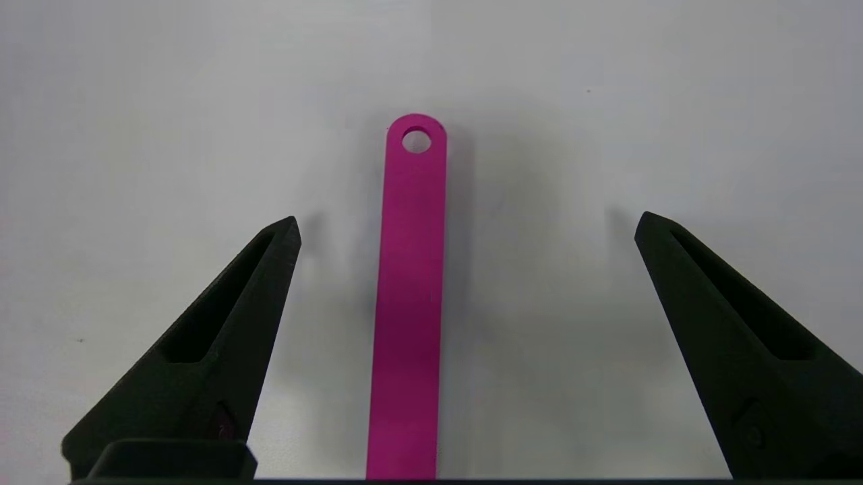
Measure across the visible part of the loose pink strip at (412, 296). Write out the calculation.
True size ≈ 2.0 cm
Endpoints: (376, 295), (441, 298)
Apparent size = √((441 − 376)² + (298 − 295)²) = 65 px
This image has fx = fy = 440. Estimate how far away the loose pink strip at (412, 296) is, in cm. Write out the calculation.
Distance = focal length × true size / apparent size = 440 × 2.0 / 65 = 13.5 cm
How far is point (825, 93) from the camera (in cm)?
17.4
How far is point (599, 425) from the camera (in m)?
0.143
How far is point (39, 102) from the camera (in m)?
0.155
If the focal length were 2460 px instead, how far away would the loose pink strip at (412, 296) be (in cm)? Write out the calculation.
Distance = focal length × true size / apparent size = 2460 × 2.0 / 65 = 75.7 cm
